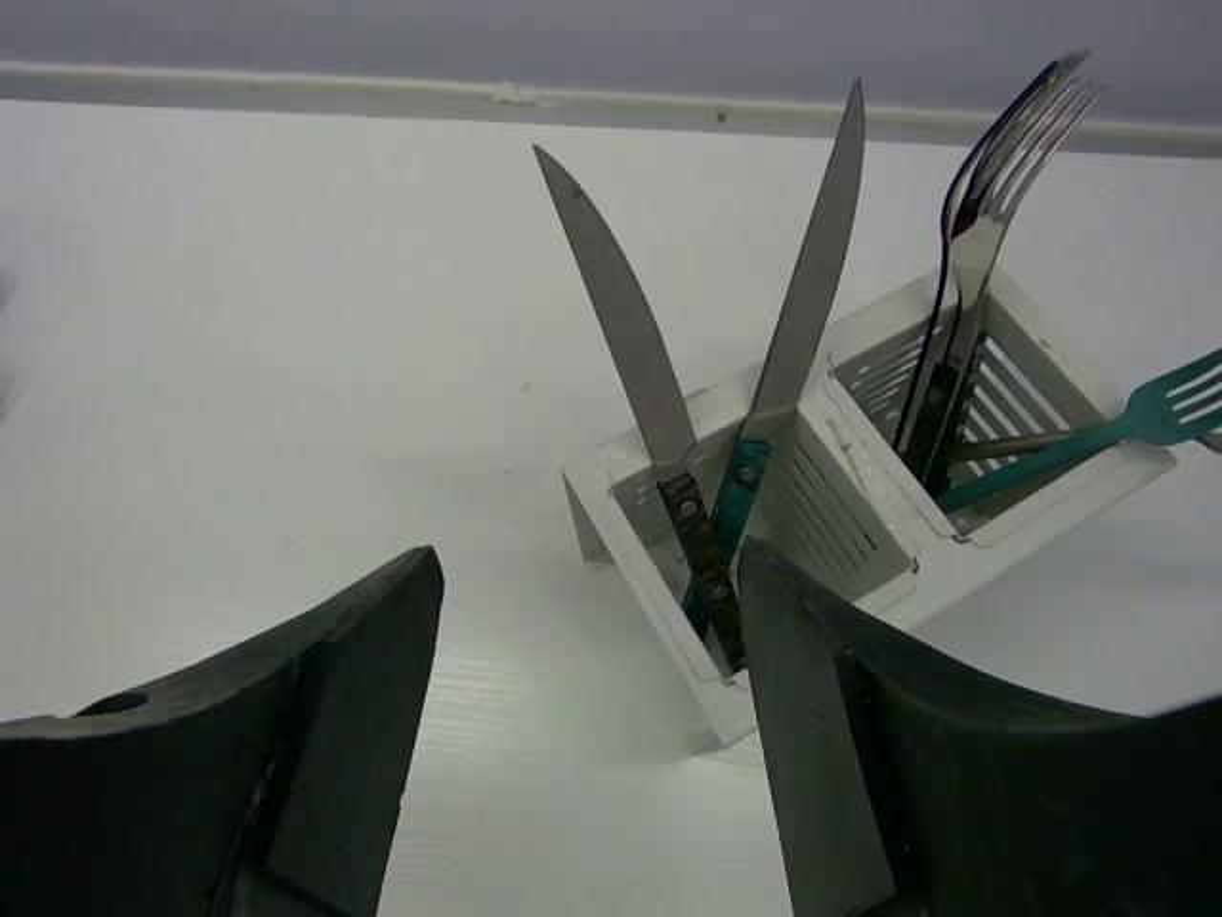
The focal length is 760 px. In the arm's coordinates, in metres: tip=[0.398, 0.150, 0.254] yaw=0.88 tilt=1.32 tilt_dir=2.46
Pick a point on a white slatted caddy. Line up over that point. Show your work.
White slatted caddy: pixel (841, 507)
Where the gripper would land: (618, 714)
Offset right in the image ≈ 0.085 m
Offset up in the image ≈ 0.059 m
Image right, in the arm's axes = (cos(yaw), sin(yaw)) = (cos(0.88), sin(0.88)) = (0.637, 0.771)
Image up, in the arm's axes = (-sin(yaw), cos(yaw)) = (-0.771, 0.637)
Move = offset right × image right + offset up × image up = 0.085 × (0.637, 0.771) + 0.059 × (-0.771, 0.637) = (0.009, 0.103) m
Target = tip + move = (0.398, 0.150) + (0.009, 0.103) = (0.407, 0.253) m
Length of the move = √(0.009² + 0.103²) = 0.103 m
Already lined up (within 0.02 m)? 0.103 ≥ 0.02, so no
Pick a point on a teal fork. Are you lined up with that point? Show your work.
Teal fork: pixel (1127, 421)
Where the gripper would land: (618, 714)
Offset right in the image ≈ 0.177 m
Offset up in the image ≈ 0.075 m
Image right, in the arm's axes = (cos(yaw), sin(yaw)) = (cos(0.88), sin(0.88)) = (0.637, 0.771)
Image up, in the arm's axes = (-sin(yaw), cos(yaw)) = (-0.771, 0.637)
Move = offset right × image right + offset up × image up = 0.177 × (0.637, 0.771) + 0.075 × (-0.771, 0.637) = (0.055, 0.184) m
Target = tip + move = (0.398, 0.150) + (0.055, 0.184) = (0.453, 0.334) m
Length of the move = √(0.055² + 0.184²) = 0.192 m
Lined up (within 0.02 m)? 0.192 ≥ 0.02, so no
